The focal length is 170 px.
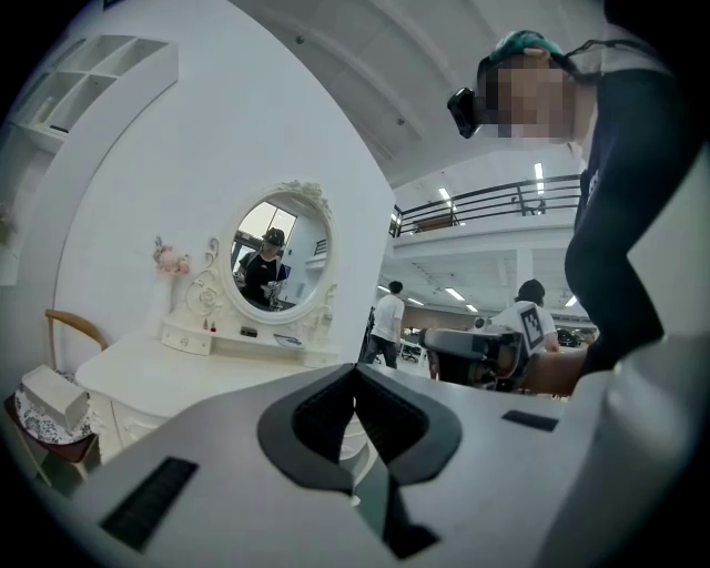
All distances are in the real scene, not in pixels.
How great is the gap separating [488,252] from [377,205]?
215.5 cm

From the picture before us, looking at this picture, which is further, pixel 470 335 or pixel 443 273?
pixel 443 273

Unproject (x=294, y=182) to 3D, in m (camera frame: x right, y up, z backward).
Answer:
(-0.273, 0.485, -0.712)

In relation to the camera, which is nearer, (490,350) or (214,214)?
(490,350)

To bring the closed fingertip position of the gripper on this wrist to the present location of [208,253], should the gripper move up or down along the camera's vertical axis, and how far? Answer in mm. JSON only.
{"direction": "up", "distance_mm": 171}

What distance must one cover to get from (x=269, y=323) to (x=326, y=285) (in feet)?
1.101

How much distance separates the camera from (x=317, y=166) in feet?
2.669

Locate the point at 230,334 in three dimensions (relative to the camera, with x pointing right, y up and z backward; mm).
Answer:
(-441, -185, -520)

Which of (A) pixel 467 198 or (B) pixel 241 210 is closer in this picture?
(B) pixel 241 210

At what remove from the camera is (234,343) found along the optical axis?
0.539 metres

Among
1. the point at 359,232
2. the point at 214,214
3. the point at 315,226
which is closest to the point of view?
the point at 214,214

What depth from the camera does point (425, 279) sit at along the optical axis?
4356 millimetres

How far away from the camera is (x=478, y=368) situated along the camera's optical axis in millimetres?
181

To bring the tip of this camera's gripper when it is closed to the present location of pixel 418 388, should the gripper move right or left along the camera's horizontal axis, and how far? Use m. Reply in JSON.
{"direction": "right", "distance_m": 0.023}

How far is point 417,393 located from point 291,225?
2.846 feet

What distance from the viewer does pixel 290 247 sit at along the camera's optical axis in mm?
795

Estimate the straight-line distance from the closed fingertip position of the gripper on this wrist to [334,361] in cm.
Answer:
73.7

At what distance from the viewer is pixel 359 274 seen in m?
1.031

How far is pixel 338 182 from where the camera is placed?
2.985ft

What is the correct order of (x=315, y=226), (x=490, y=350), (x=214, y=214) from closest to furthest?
(x=490, y=350), (x=214, y=214), (x=315, y=226)

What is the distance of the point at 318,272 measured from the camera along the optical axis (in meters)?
0.892

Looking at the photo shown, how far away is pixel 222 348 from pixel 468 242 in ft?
10.377

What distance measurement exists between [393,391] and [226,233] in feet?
2.494

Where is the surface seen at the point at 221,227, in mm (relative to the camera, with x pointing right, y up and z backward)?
(-524, 224, -559)

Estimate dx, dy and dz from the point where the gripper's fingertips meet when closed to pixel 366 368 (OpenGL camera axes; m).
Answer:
(0.001, -0.001, 0.010)

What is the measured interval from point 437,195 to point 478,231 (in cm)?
287.1

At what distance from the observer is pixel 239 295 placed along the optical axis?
60.6 cm
